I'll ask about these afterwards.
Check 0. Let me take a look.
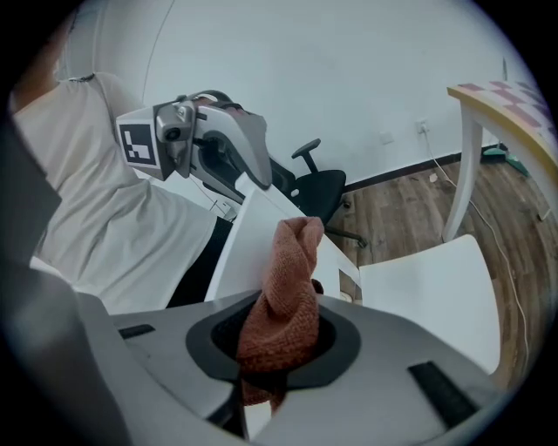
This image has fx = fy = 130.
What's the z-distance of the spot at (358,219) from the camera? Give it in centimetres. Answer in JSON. {"estimate_cm": 91.7}
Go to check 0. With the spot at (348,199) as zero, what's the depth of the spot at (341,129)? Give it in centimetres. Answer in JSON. {"estimate_cm": -36.4}
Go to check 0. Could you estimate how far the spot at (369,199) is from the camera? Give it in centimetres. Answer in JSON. {"estimate_cm": 93.6}
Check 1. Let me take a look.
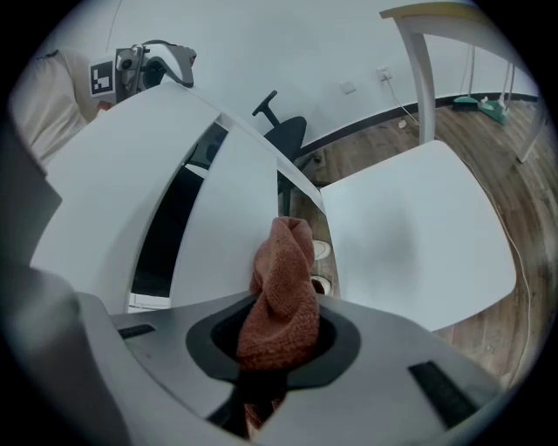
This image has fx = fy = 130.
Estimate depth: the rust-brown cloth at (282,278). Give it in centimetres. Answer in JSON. {"estimate_cm": 9.1}
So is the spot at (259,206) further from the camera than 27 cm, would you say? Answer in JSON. {"estimate": false}
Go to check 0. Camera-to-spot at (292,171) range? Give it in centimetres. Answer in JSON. {"estimate_cm": 111.2}
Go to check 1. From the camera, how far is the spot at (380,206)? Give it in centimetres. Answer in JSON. {"estimate_cm": 25.8}
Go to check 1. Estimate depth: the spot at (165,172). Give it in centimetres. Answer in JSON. {"estimate_cm": 9.0}
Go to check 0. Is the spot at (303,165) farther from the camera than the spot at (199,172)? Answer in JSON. {"estimate": true}
